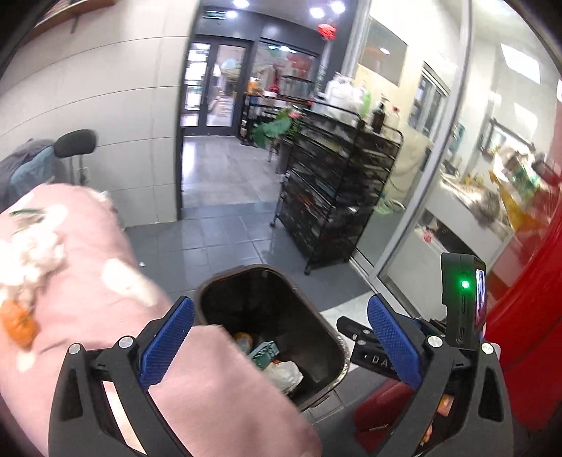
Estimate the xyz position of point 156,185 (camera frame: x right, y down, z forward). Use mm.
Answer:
(-770, -310, 1128)

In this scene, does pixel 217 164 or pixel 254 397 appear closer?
pixel 254 397

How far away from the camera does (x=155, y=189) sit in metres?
1.144

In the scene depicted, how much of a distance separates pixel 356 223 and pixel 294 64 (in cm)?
418.3

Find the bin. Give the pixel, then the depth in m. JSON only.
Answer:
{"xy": [211, 292], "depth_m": 0.414}

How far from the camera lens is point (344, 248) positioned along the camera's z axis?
125.4 centimetres

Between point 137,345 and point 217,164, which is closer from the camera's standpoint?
point 137,345

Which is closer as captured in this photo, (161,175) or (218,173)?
(161,175)

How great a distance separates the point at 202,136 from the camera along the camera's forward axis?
147.25 inches

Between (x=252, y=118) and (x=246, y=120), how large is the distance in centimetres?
12.3

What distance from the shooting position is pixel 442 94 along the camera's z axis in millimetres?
1589

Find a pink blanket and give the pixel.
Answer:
(81,267)

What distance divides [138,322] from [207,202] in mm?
1835

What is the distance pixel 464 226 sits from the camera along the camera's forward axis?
0.734m

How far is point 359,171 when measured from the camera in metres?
0.911

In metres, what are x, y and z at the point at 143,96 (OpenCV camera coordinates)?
(-0.724, -0.729, 0.770)

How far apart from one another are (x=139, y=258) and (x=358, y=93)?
1453mm

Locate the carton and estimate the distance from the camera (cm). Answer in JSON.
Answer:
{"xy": [265, 352], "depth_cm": 53.2}

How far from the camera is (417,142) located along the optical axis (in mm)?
1858

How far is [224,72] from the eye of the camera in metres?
3.118
